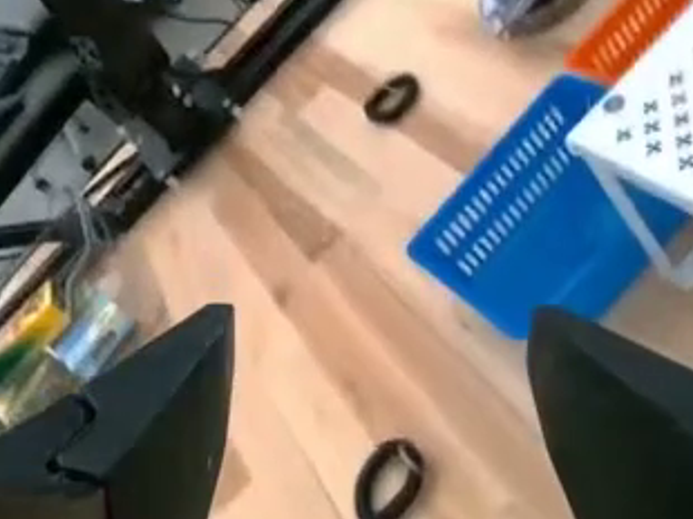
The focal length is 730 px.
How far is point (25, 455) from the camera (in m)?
0.061
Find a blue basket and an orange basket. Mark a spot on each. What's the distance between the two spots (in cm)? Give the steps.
Blue basket: pixel (524, 242), depth ~ 47.8 cm
Orange basket: pixel (653, 3), depth ~ 47.0 cm
Offset across the image ~ 17.7 cm
Depth offset = 47.8 - 47.0 = 0.8 cm
Total distance = sqrt(offset across the image**2 + depth offset**2) = sqrt(17.7**2 + 0.8**2) = 17.7 cm
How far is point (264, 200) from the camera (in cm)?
69.7
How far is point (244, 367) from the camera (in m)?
0.579
